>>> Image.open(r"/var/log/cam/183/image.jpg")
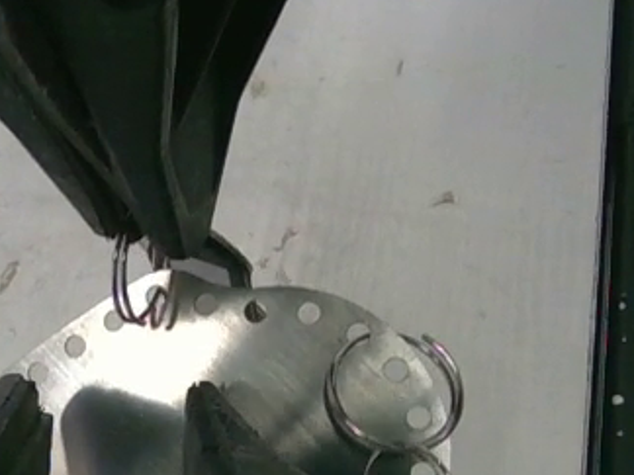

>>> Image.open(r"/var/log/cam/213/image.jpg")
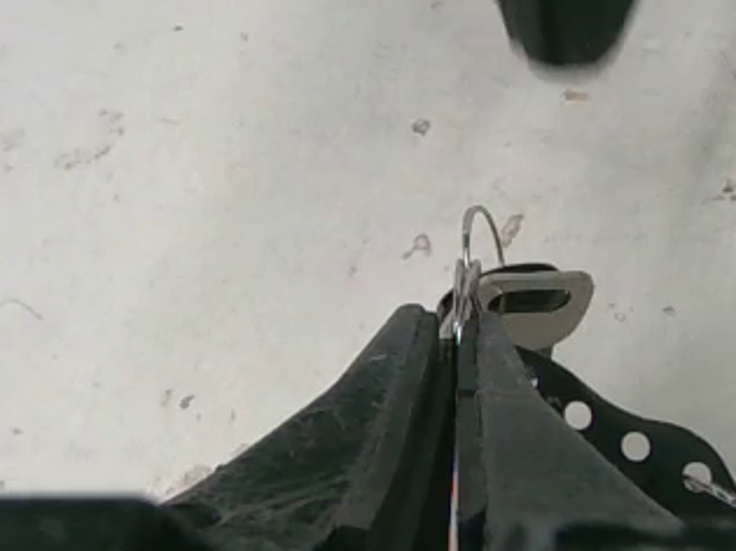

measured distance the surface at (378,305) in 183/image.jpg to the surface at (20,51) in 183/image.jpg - 5.6 in
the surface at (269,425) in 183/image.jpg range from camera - 5.8 in
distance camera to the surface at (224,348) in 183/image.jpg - 6.0 in
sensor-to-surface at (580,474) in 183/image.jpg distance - 7.8 in
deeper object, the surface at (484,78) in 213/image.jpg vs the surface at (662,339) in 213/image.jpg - the surface at (484,78) in 213/image.jpg
